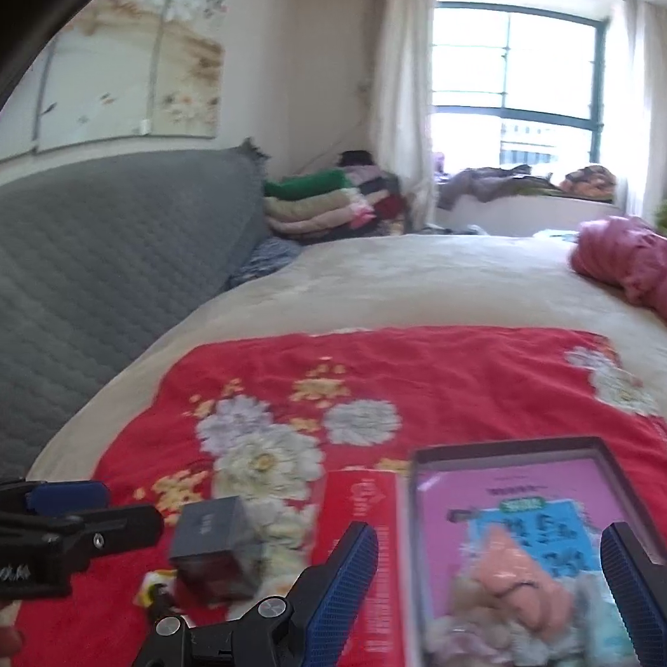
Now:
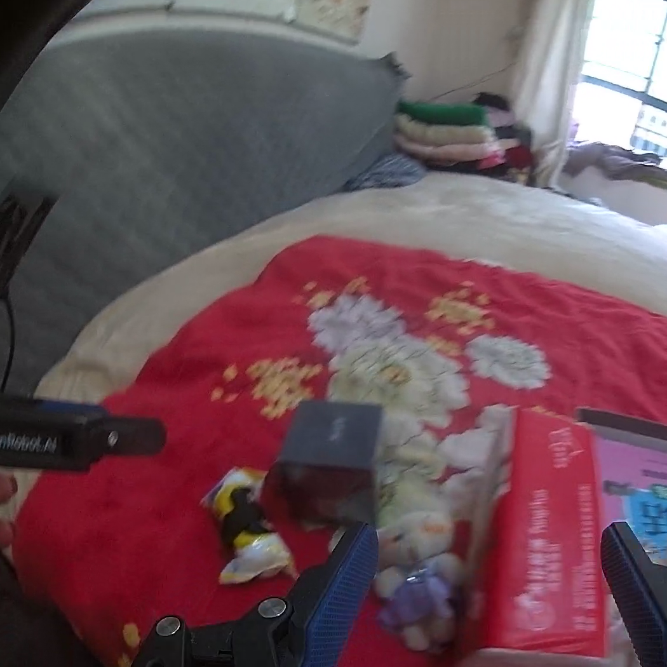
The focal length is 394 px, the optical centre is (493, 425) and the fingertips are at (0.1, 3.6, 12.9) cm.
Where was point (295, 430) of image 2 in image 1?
[178, 532]
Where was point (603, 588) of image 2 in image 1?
[402, 613]
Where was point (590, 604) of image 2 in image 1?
[384, 629]
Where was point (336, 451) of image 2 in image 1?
[208, 542]
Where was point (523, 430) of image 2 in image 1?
[330, 490]
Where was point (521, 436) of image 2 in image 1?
[329, 496]
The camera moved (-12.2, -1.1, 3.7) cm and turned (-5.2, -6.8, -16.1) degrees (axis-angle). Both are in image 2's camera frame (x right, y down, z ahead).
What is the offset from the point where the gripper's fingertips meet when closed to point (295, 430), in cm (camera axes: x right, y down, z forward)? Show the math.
Match in image 1: (178, 532)
Lens distortion: too large to triangulate
Estimated depth ≈ 27.0 cm
Right of the camera ≈ -14.9 cm
Down from the camera ≈ 0.4 cm
From the fingertips = (right, down, depth) − fingertips = (-14.9, 0.4, 27.0) − (0.1, 3.6, 12.9) = (-15.0, -3.2, 14.1) cm
Would the fingertips close on that exact spot? no
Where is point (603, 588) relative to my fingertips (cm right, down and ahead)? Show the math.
Match in image 1: (402, 613)
Lens distortion: too large to triangulate
Estimated depth ≈ 20.3 cm
Right of the camera ≈ 6.2 cm
Down from the camera ≈ 9.2 cm
From the fingertips = (right, down, depth) − fingertips = (6.2, 9.2, 20.3) − (0.1, 3.6, 12.9) = (6.1, 5.6, 7.4) cm
Would the fingertips close on that exact spot? no
